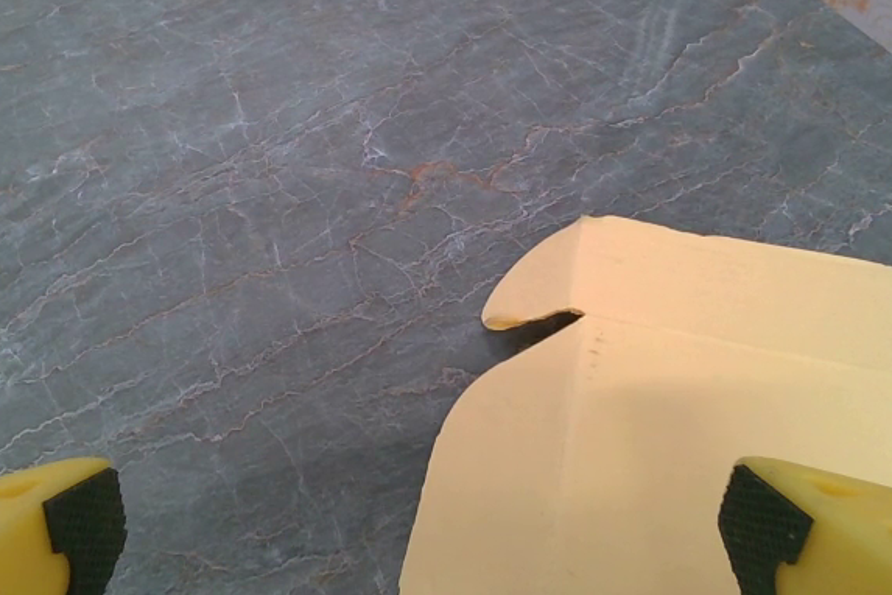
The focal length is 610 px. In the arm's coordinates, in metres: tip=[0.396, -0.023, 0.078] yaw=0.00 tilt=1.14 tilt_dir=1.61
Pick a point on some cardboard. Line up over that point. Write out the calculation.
Cardboard: at (584, 460)
Where the gripper would land: (441, 575)
Error right in the picture ~ 0.036 m
Error up in the picture ~ 0.024 m
Picture right, in the arm's axes = (cos(yaw), sin(yaw)) = (cos(0.00), sin(0.00)) = (1.000, 0.000)
Picture up, in the arm's axes = (-sin(yaw), cos(yaw)) = (0.000, 1.000)
Move = error right * picture right + error up * picture up = 0.036 * (1.000, 0.000) + 0.024 * (0.000, 1.000) = (0.036, 0.024) m
New position = tip + move = (0.396, -0.023) + (0.036, 0.024) = (0.432, 0.001) m
Length of the move = sqrt(0.036**2 + 0.024**2) = 0.043 m
Already lined up (within 0.02 m)? 0.043 >= 0.02, so no
